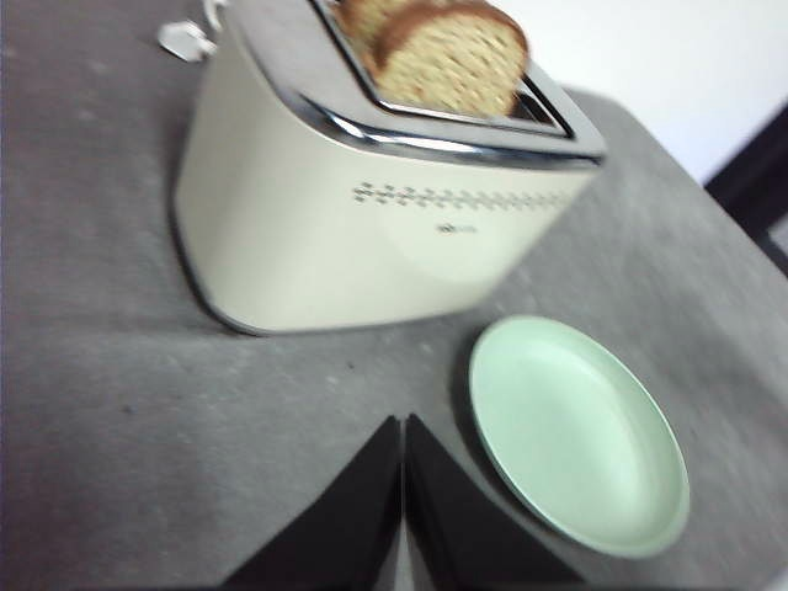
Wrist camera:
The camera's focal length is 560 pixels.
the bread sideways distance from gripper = right 2.2 centimeters
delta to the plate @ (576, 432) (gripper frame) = right 14.3 centimeters, then down 19.8 centimeters, then forward 29.2 centimeters
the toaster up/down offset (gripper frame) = up 1.0 centimeters
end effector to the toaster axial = 18.9 centimeters
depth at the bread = 31.1 centimeters
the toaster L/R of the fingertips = left
